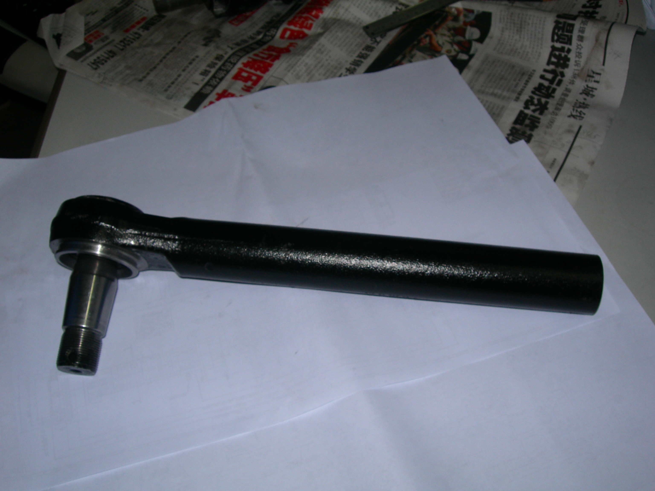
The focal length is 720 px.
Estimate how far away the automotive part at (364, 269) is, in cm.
47.9
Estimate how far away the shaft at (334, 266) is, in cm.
47.9
